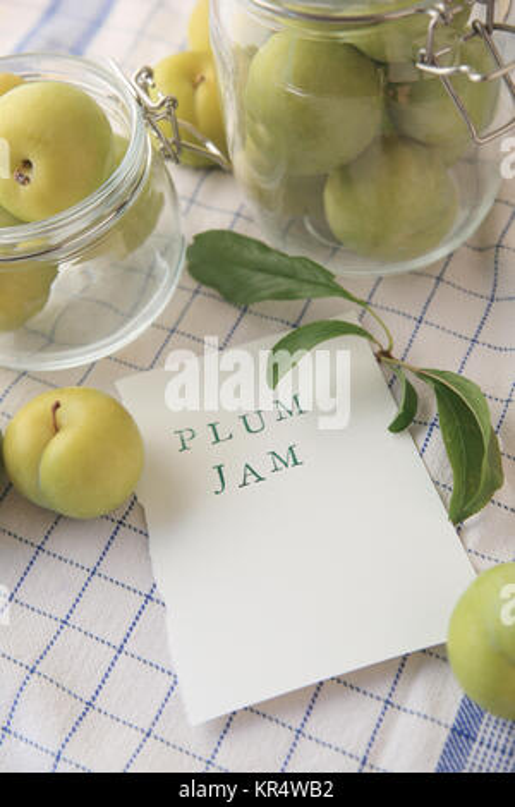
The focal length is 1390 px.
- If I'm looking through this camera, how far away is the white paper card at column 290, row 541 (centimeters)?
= 43.8
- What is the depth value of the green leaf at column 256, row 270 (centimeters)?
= 47.7
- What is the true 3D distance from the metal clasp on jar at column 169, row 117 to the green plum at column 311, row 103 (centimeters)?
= 6.2
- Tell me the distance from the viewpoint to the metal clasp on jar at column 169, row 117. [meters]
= 0.475
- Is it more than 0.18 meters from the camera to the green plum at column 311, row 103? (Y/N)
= Y
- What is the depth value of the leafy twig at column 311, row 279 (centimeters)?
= 46.7
